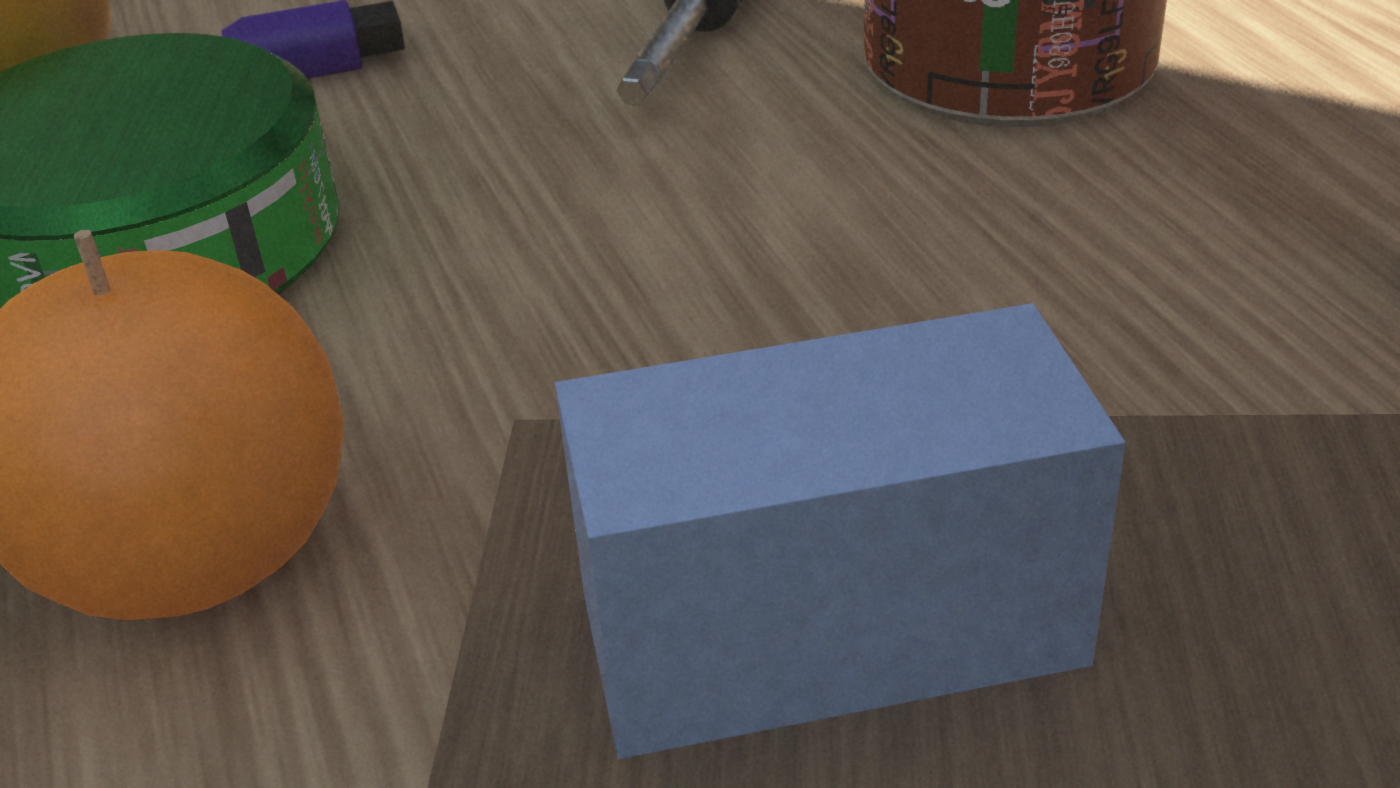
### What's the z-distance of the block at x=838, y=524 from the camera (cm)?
21.3 cm

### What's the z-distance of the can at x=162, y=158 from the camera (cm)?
31.5 cm

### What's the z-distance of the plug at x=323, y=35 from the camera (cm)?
41.0 cm

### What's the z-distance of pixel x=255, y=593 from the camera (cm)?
26.5 cm

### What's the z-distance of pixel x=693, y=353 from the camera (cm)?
31.2 cm

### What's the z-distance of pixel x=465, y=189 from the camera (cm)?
36.8 cm

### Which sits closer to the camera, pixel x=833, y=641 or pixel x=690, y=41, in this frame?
pixel x=833, y=641

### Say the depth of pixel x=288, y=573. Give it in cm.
26.9 cm

